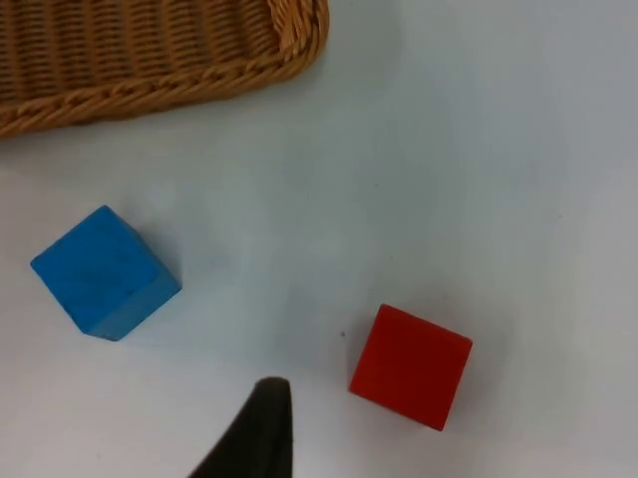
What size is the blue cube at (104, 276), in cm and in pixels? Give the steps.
True size: about 6.4 cm
Endpoints: (68, 232), (141, 321)
Size in the image = sqrt((141 - 68)^2 + (321 - 232)^2) = 115 px
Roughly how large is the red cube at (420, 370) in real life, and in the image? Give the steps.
True size: about 4.6 cm
Endpoints: (365, 348), (456, 385)
Size in the image = sqrt((456 - 365)^2 + (385 - 348)^2) = 98 px
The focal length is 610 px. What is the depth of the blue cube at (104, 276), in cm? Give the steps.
Distance = focal length * true size / size in the image = 610 * 6.4 / 115 = 33.9 cm
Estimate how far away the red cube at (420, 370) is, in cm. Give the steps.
Distance = focal length * true size / size in the image = 610 * 4.6 / 98 = 28.6 cm
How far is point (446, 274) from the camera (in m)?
0.354
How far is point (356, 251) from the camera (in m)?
0.359
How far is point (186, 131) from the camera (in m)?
0.382
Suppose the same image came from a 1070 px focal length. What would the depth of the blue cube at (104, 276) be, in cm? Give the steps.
Distance = focal length * true size / size in the image = 1070 * 6.4 / 115 = 59.5 cm
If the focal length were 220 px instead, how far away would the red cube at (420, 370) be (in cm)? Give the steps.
Distance = focal length * true size / size in the image = 220 * 4.6 / 98 = 10.3 cm
